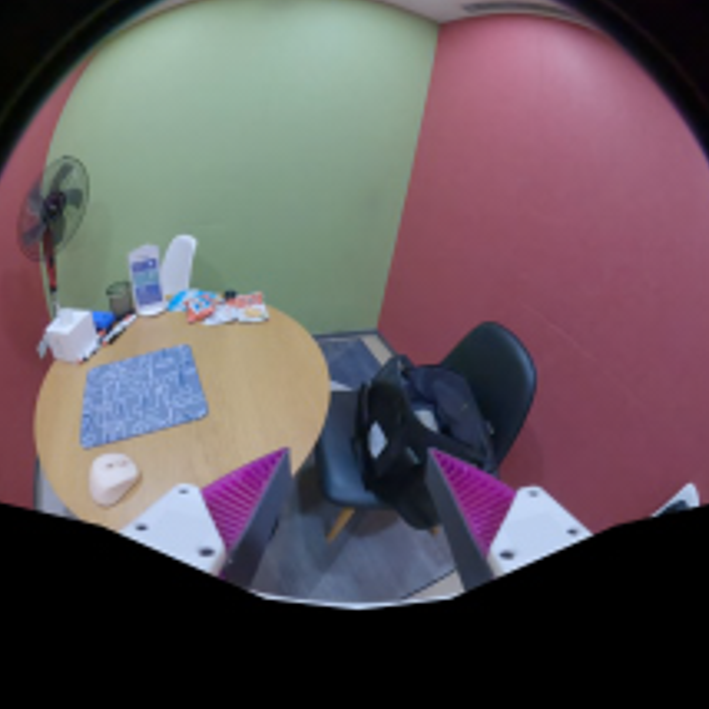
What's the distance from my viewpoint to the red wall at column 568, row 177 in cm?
71.4 cm

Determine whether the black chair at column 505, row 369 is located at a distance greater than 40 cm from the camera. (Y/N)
Y

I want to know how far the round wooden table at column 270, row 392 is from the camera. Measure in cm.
56.3 cm

